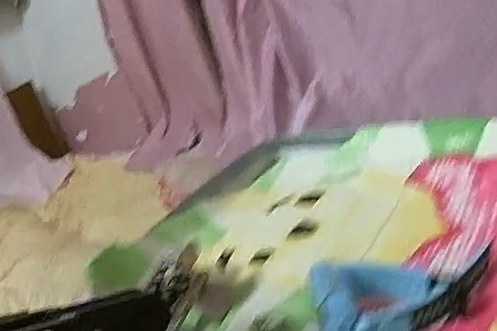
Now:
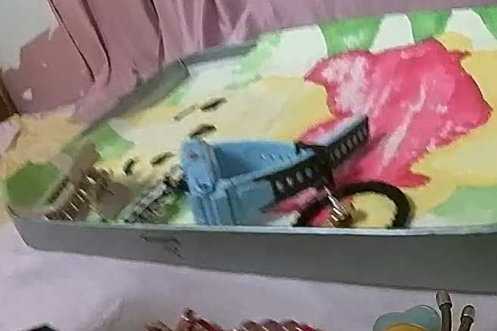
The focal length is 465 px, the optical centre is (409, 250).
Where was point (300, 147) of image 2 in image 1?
[432, 276]
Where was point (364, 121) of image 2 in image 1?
[487, 246]
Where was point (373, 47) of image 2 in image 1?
[477, 152]
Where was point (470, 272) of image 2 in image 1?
out of view
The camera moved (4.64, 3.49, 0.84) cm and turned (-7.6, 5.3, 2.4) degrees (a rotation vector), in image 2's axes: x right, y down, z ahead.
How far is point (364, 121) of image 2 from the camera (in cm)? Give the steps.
In image 1: (487, 246)
Lens distortion: too large to triangulate
Depth ≈ 25.5 cm
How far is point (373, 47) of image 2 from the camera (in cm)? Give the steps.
In image 1: (477, 152)
Lens distortion: too large to triangulate
Depth ≈ 34.5 cm
